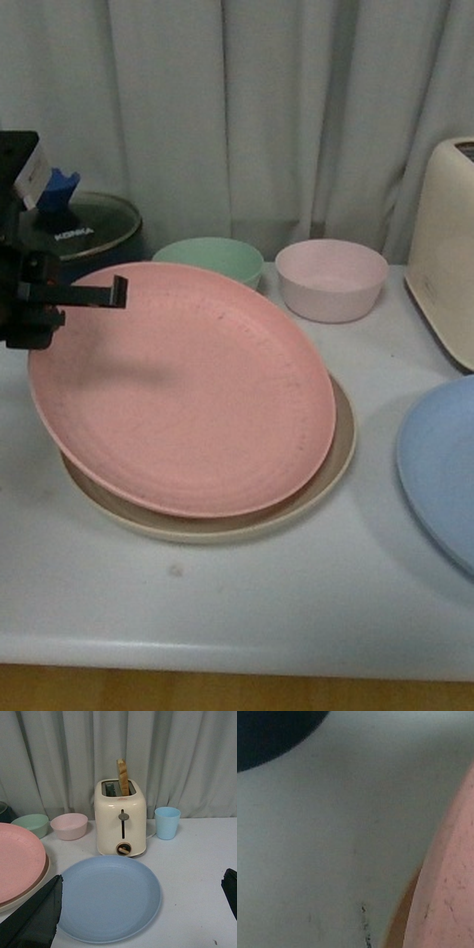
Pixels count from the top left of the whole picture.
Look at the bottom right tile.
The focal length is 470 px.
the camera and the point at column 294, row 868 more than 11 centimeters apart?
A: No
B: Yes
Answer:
B
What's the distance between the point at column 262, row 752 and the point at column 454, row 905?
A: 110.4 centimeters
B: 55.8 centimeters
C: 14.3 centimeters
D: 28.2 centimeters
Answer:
C
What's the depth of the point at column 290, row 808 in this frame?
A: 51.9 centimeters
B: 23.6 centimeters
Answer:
B
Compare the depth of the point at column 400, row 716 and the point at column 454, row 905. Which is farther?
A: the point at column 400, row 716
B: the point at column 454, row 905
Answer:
A
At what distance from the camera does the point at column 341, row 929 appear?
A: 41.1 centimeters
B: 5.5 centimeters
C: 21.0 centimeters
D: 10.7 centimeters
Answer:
C
